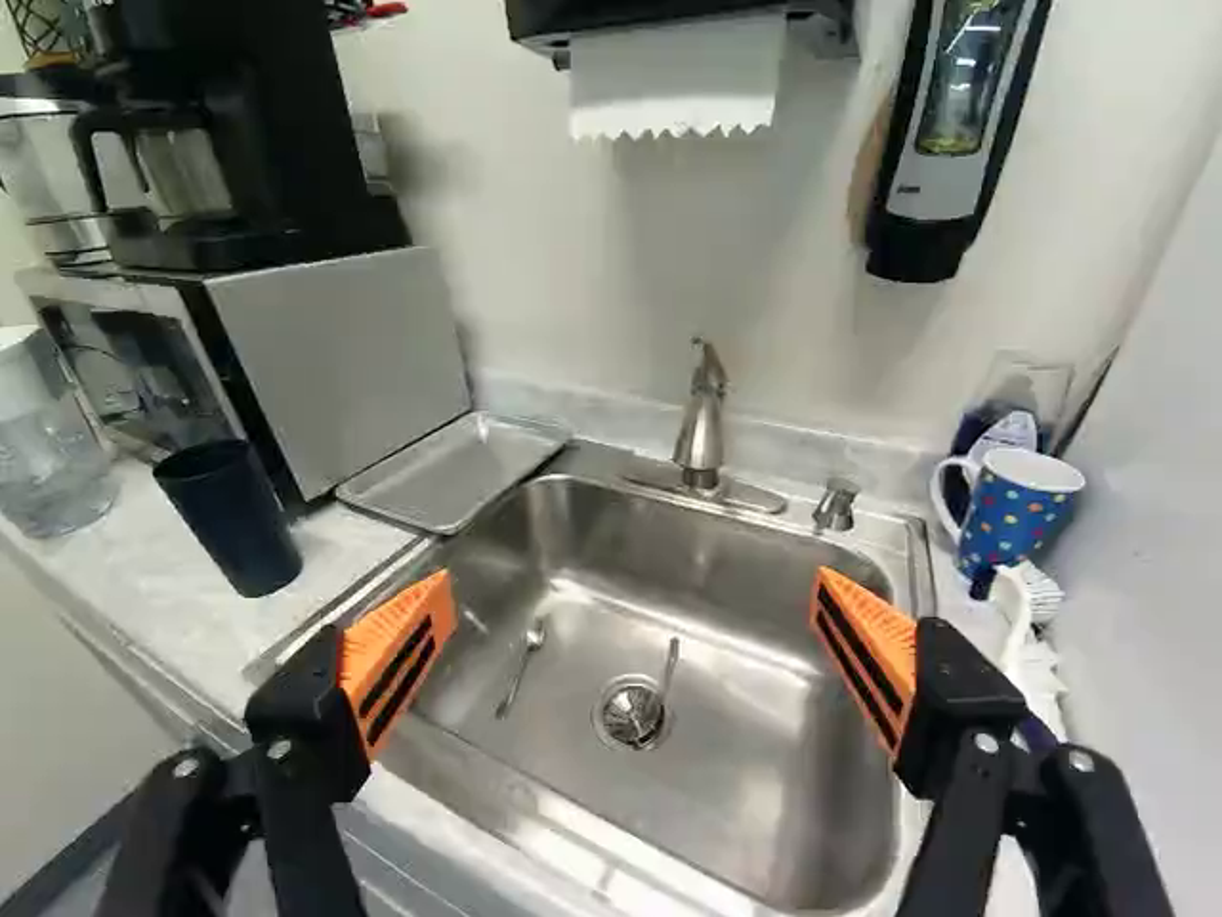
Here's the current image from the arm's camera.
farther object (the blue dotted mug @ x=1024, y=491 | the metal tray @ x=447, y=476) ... The metal tray
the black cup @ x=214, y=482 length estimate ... 17 cm
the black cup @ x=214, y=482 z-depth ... 43 cm
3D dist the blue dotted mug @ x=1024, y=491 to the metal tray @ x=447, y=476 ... 74 cm
